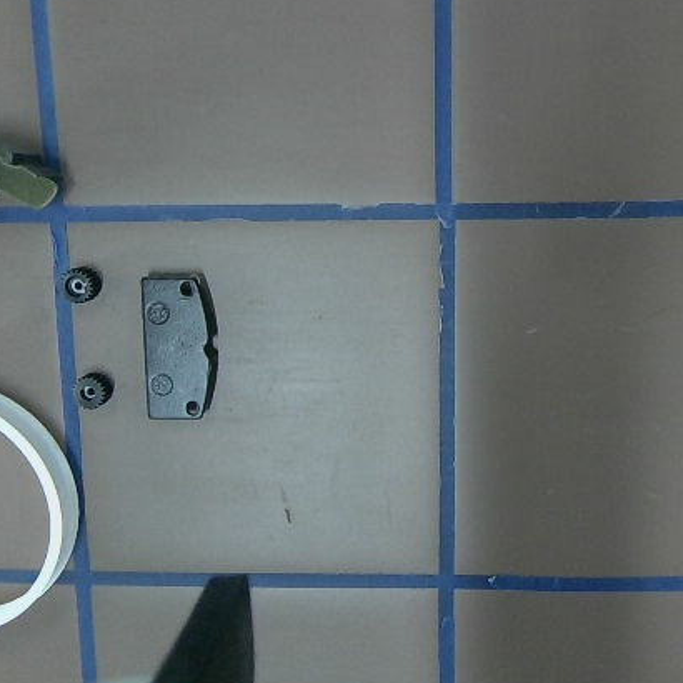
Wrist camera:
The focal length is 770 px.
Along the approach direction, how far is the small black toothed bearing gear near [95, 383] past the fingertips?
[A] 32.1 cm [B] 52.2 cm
[A]
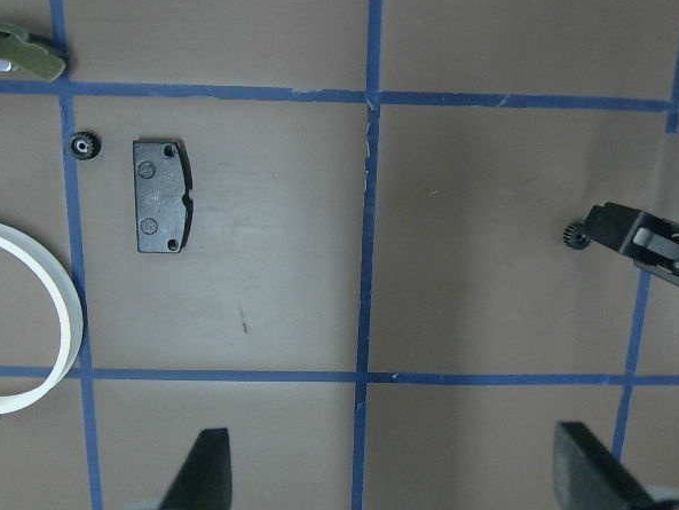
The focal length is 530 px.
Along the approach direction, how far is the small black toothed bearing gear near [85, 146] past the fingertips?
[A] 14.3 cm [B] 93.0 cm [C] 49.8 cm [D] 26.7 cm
[D]
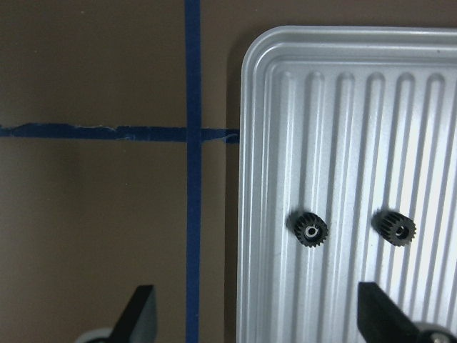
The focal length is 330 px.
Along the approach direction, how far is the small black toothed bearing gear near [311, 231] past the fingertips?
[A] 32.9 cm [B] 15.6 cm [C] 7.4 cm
[C]
